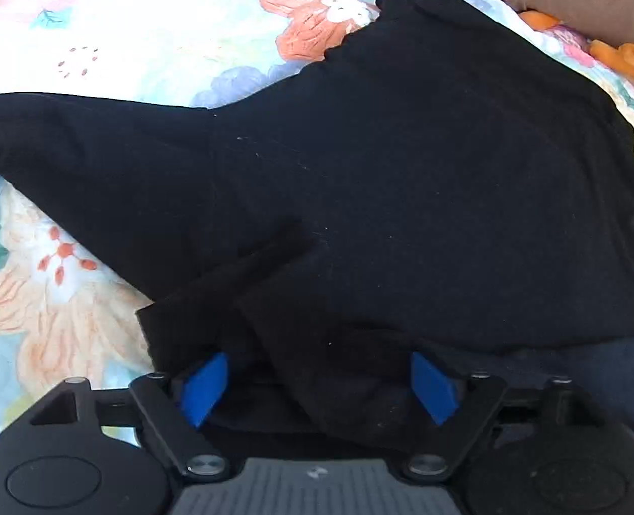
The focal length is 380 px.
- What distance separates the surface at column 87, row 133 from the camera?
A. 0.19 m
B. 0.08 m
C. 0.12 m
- A.
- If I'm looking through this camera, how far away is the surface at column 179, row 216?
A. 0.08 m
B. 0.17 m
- B.
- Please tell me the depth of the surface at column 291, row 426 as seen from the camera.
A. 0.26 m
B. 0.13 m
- B.
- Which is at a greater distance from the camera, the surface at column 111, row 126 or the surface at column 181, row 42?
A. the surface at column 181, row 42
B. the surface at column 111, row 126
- A.
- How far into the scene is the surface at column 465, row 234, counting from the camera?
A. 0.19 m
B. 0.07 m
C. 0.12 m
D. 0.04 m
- A.
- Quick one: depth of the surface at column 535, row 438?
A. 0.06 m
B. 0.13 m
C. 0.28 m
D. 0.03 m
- A.
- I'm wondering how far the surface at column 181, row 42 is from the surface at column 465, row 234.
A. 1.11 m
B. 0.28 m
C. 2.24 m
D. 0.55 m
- B.
